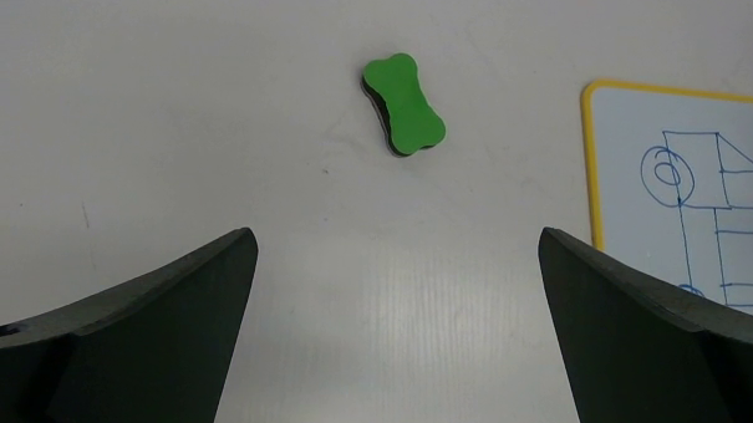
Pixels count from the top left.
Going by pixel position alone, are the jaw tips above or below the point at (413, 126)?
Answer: below
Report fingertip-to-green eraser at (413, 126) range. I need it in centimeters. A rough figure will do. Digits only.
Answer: 21
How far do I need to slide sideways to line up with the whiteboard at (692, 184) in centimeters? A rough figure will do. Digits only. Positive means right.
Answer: 24
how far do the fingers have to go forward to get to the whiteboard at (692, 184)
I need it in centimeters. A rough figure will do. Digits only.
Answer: 17
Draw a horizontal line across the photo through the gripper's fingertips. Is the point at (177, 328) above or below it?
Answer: below
